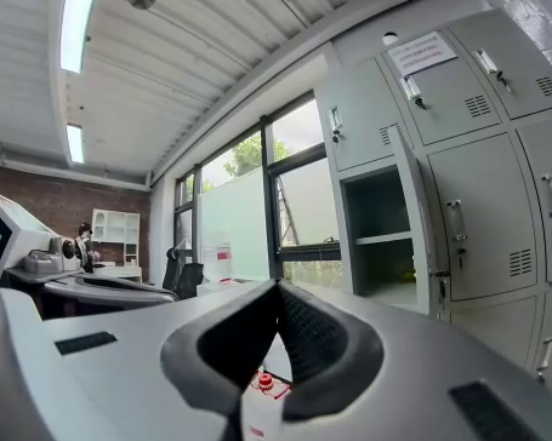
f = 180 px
Question: How far is it from the spot at (231, 222) over to the paper notice located at (421, 55)? Measure in centimetres.
Answer: 226 centimetres

Question: how far apart the spot at (176, 125) and the spot at (261, 22)
Measure in centimetres.
Answer: 184 centimetres

Question: What's the camera depth reading for the paper notice located at (421, 55)? Measure in centimetres.
Answer: 36 centimetres

Question: Estimate the distance from the camera to the spot at (402, 280). Measure in centimetres.
Answer: 69 centimetres

Question: Give the depth of the spot at (286, 87) relative to the camera. Measure in centimetres.
Answer: 146 centimetres

Question: does the spot at (309, 112) sit closer to the lens than the spot at (415, 51) does
True or false?
Answer: False

